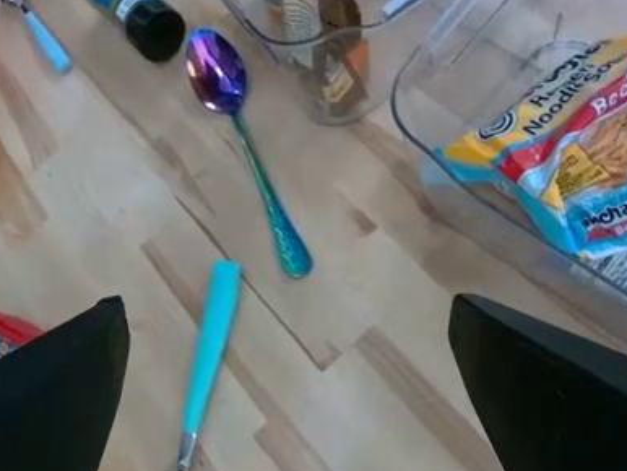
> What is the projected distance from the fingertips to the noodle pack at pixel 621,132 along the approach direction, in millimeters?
156 millimeters
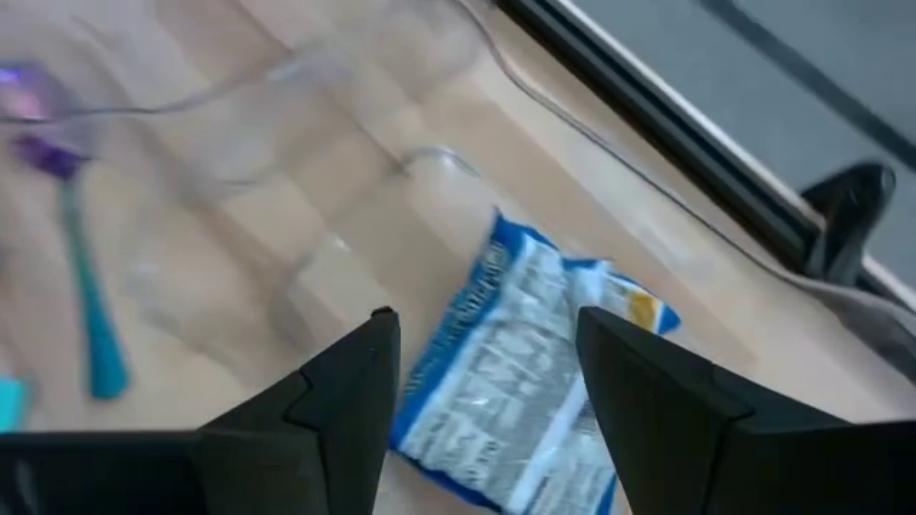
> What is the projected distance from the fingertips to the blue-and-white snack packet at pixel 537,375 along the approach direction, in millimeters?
86 millimeters
